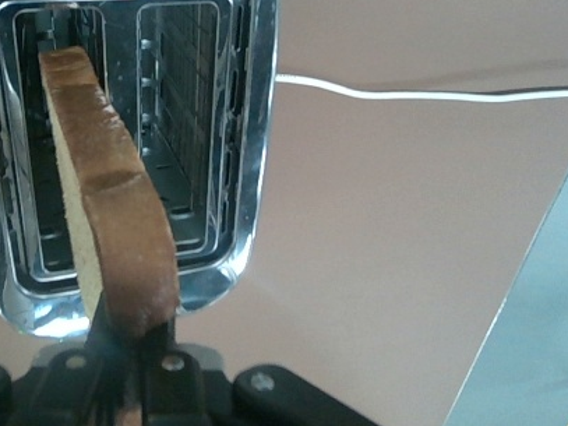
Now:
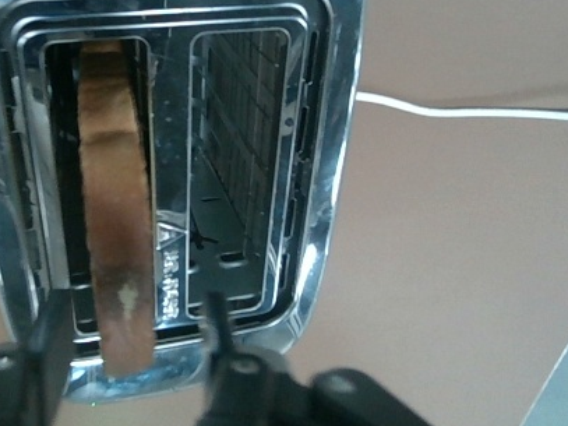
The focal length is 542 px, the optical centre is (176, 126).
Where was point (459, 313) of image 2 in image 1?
[398, 283]
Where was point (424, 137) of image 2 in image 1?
[358, 118]
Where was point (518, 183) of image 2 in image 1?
[443, 160]
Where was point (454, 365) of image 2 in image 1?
[395, 333]
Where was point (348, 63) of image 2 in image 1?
[267, 32]
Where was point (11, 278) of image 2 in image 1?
out of view
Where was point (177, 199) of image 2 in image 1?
hidden
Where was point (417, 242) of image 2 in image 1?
[357, 216]
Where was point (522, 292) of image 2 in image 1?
[453, 262]
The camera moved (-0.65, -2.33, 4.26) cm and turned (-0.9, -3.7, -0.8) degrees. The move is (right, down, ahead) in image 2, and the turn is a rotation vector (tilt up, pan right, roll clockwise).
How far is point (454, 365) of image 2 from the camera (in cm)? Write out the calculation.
In image 1: (395, 333)
Lens distortion: small
Corrected for the turn = (395, 333) rotated by (0.9, 3.7, 0.8) degrees = (432, 332)
Shift in y = 332 − 365 = -33 px
Pixels from centre = 332 − 126 = 206 px
Depth = (focal length × move down − pixels from centre × move ahead) ÷ shift = (542 × (-2.33) − 206 × 4.26) ÷ (-33) = (-1262.86 − 877.56) ÷ (-33) = -2140.42 ÷ (-33) = 64.9 cm
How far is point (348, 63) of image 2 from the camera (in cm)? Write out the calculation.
In image 1: (267, 32)
Lens distortion: small
Corrected for the turn = (267, 32) rotated by (0.9, 3.7, 0.8) degrees = (305, 23)
Shift in x = 305 − 348 = -43 px
Pixels from centre = 305 − 176 = 129 px
Depth = (focal length × move right − pixels from centre × move ahead) ÷ shift = (542 × (-0.65) − 129 × 4.26) ÷ (-43) = (-352.3 − 549.54) ÷ (-43) = -901.84 ÷ (-43) = 21.0 cm
